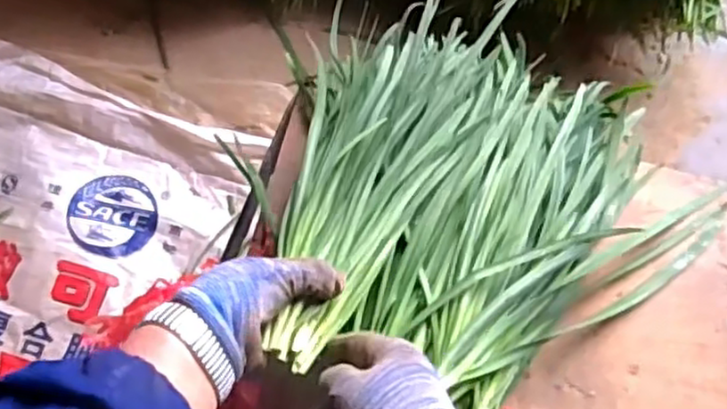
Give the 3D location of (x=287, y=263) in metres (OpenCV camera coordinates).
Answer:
(-0.053, 0.040, 0.491)

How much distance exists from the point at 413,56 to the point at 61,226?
0.495 metres

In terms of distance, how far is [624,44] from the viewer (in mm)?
1094

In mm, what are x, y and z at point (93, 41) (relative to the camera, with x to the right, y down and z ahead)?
(-414, -249, 1039)

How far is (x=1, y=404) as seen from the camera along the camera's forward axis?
0.378 meters

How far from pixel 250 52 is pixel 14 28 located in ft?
1.196

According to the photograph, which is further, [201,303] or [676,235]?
[676,235]

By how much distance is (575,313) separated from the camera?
64.8cm

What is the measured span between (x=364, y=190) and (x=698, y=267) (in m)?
0.322

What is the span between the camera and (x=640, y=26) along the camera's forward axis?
1076mm

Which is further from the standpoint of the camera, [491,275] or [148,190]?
[148,190]

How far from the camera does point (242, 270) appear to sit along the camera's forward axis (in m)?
0.475

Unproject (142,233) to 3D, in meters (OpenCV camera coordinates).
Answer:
(-0.285, 0.037, 0.897)

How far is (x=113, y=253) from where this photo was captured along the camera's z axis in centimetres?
87.3

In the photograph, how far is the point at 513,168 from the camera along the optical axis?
66.9 centimetres

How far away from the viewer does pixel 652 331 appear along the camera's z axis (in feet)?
2.183

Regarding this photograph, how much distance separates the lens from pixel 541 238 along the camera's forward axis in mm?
646

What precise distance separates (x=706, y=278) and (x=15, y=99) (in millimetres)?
837

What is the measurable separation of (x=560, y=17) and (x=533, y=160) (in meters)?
0.436

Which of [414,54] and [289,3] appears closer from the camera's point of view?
[414,54]

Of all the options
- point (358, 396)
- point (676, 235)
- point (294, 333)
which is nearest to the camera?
point (358, 396)

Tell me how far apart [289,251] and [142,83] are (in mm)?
556

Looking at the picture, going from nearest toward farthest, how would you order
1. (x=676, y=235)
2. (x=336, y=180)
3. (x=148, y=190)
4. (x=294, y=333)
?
(x=294, y=333) < (x=336, y=180) < (x=676, y=235) < (x=148, y=190)
